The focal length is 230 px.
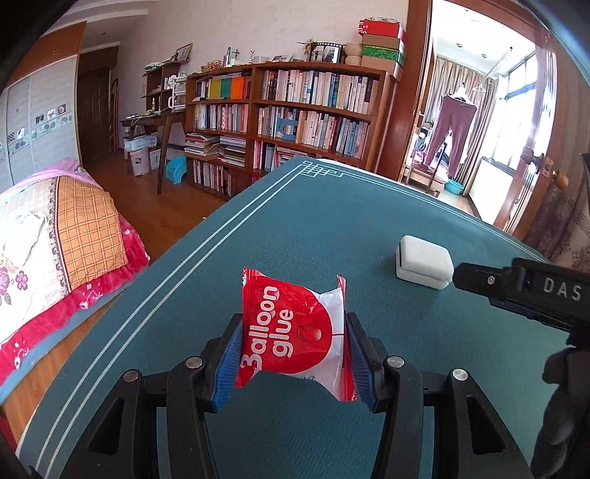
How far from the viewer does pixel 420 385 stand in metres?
0.060

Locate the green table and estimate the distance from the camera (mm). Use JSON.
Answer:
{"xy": [332, 221], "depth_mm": 281}

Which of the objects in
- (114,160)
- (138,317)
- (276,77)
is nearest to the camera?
(138,317)

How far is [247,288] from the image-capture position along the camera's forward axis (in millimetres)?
120

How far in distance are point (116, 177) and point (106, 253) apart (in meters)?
2.293

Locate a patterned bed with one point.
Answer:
(55, 236)

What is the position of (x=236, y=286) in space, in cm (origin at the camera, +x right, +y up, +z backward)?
(-5.2, -2.4, -19.0)

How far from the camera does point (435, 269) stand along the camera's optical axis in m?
0.197

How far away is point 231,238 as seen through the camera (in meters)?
0.237

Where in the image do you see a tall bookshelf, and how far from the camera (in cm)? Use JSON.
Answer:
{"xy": [288, 114], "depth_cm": 116.9}

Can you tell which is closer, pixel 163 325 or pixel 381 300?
pixel 163 325

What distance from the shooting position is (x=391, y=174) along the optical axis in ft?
3.921

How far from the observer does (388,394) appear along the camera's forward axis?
0.208 ft

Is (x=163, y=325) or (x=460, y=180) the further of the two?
(x=460, y=180)

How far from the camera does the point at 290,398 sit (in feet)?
0.409

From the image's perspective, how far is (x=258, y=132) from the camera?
1336mm

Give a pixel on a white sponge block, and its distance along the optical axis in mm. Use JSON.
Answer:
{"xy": [424, 267], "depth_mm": 198}

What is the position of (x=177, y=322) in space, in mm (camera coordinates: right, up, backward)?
(-93, -49, -155)

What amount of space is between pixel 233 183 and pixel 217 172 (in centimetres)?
19.7

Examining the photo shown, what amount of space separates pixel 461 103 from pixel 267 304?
106.37 inches

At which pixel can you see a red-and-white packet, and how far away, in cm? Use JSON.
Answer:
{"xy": [293, 334], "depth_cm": 10.3}

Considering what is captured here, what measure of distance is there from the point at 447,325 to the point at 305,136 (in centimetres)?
128.8
